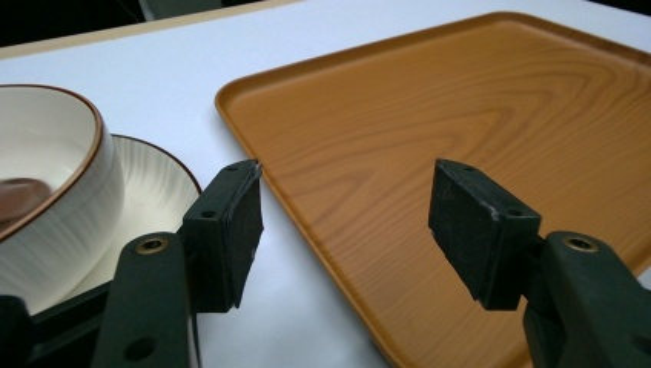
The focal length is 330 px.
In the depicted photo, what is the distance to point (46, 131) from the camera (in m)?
0.154

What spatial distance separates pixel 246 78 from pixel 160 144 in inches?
3.48

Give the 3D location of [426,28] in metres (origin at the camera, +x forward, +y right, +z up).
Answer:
(0.390, 0.118, 0.184)

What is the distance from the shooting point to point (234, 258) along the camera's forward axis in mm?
79

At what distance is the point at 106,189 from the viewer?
12.5cm

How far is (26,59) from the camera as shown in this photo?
0.329 meters

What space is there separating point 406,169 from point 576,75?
0.221 meters

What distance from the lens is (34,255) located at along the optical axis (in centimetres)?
10.2

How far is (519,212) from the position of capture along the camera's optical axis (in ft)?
0.246

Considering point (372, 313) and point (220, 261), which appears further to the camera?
point (372, 313)

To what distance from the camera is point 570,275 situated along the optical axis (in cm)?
6.2

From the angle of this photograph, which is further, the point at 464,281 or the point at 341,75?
the point at 341,75

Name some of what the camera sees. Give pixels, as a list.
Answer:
- bowl [46,190]

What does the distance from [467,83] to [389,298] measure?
0.220m

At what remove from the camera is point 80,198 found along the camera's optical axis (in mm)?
111

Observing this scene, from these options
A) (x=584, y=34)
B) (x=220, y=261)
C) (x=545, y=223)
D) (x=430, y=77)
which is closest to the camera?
(x=220, y=261)

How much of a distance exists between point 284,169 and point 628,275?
173mm

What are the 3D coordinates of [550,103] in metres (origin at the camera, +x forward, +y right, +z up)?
(0.270, 0.184, 0.066)
